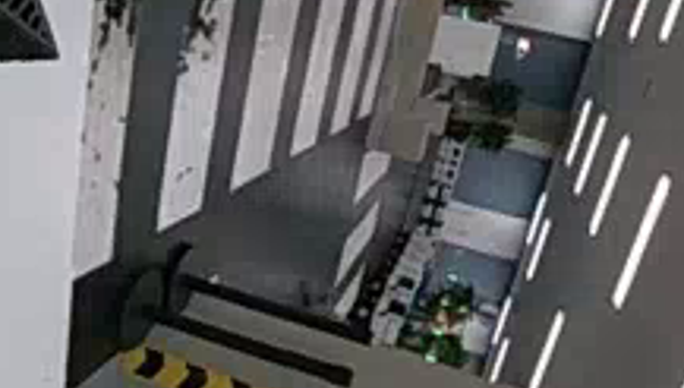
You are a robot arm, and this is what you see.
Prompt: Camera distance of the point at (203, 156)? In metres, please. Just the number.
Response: 2.90

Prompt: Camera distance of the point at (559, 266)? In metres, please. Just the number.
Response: 10.07

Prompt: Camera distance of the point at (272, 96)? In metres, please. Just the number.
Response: 3.58

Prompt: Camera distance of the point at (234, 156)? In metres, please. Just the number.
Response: 3.30

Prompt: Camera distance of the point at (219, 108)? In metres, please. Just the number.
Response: 2.94

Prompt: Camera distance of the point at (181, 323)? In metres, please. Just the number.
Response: 2.54

